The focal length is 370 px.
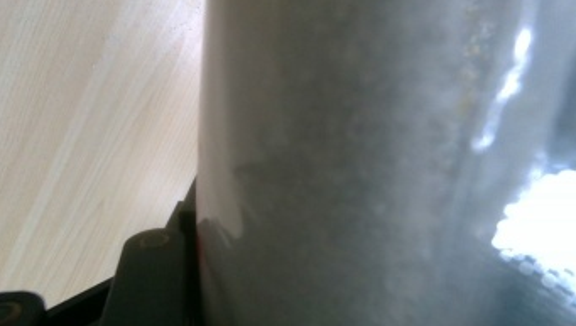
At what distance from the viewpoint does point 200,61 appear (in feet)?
1.020

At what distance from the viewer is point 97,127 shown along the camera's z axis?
244 millimetres

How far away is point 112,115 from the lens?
9.89 inches

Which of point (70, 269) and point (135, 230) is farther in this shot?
point (135, 230)

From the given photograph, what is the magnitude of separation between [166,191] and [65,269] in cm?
11.9

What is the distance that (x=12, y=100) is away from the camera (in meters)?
0.180

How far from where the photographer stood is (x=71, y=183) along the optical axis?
0.820ft

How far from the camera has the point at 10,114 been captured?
183mm

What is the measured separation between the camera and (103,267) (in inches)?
13.81

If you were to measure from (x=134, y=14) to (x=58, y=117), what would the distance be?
78 mm

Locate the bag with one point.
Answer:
[384, 163]

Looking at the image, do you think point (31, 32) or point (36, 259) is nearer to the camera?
point (31, 32)

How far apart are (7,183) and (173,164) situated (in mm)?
168

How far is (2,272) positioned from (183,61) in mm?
196

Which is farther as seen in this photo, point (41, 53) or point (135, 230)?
point (135, 230)

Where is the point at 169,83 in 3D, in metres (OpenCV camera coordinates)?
(-0.096, -0.064, 0.291)

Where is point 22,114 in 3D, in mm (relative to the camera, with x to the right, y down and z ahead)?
(-143, -26, 189)

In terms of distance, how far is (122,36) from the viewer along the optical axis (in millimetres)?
223
